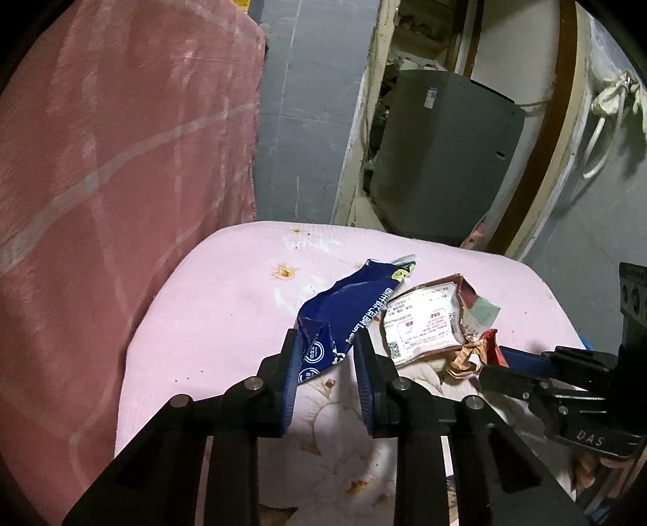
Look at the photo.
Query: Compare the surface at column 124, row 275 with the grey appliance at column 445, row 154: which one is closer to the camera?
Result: the surface at column 124, row 275
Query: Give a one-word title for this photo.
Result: Wrappers
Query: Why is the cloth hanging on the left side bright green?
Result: The cloth on the left isn't green; it is a reddish pink.
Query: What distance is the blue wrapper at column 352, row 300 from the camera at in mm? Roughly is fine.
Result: 146 mm
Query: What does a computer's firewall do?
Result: It monitors network traffic and blocks connections that aren't allowed.
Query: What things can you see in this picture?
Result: Some crumpled wrappers on a pink flowered surface, black gripper jaws, a reddish cloth, a dark grey box-shaped object and a white cord.
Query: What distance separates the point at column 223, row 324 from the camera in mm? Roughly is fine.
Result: 141 mm
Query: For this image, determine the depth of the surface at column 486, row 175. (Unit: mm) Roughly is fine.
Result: 902 mm
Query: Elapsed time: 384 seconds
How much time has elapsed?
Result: 384 seconds have elapsed.
